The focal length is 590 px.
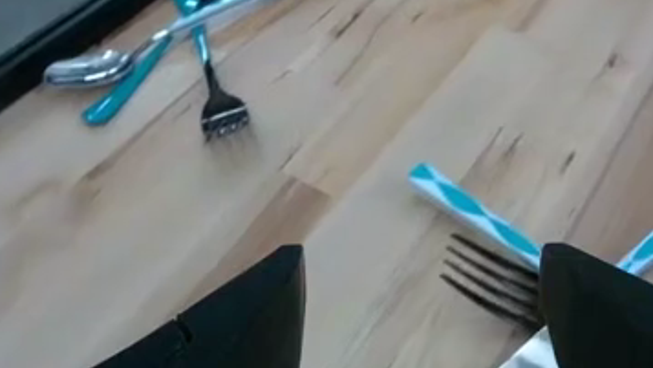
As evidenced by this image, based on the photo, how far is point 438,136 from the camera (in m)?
0.297

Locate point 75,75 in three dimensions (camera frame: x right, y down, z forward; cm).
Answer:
(-15.2, -6.6, 37.1)

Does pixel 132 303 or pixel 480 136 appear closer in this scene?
pixel 132 303

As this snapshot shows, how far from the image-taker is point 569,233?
246mm

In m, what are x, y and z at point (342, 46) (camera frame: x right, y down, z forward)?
(0.011, -0.083, 0.357)

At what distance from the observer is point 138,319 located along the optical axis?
263 millimetres

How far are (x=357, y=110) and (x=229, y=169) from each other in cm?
7.4

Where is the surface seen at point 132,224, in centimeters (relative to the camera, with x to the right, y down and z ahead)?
(-9.5, 2.0, 29.9)

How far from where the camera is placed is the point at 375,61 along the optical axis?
0.343m

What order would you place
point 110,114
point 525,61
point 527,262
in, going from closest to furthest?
point 527,262
point 525,61
point 110,114

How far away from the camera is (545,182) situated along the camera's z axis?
26.5 centimetres

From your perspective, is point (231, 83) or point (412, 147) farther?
point (231, 83)

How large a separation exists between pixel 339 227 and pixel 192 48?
0.179 meters

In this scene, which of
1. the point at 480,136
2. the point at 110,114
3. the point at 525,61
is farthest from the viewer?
the point at 110,114

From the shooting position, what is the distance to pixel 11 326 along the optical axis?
27.4 centimetres

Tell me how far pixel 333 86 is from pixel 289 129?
0.038 m

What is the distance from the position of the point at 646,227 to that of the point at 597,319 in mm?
185

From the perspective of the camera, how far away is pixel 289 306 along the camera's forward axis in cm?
9.2

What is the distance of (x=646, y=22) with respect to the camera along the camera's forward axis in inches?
12.61

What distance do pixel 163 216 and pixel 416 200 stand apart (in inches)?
4.88

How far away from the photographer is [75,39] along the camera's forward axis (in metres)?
0.399

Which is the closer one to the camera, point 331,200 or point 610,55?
point 331,200

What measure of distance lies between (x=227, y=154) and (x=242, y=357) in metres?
0.252
